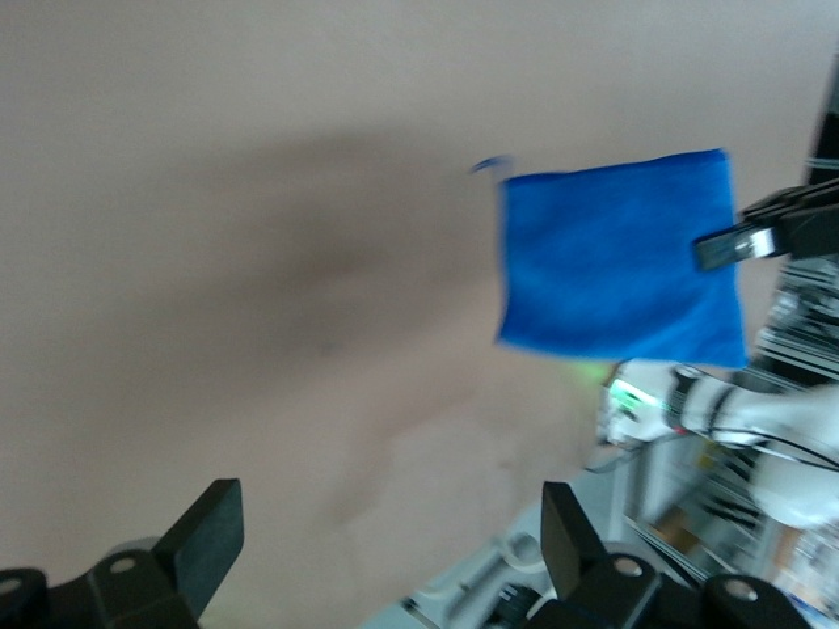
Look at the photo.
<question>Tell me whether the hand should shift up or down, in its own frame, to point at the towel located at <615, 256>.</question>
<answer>up</answer>
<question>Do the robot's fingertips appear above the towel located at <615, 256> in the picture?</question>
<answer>no</answer>
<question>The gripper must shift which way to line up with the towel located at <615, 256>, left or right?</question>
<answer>right</answer>
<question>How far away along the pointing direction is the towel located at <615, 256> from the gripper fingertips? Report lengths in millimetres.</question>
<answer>263</answer>
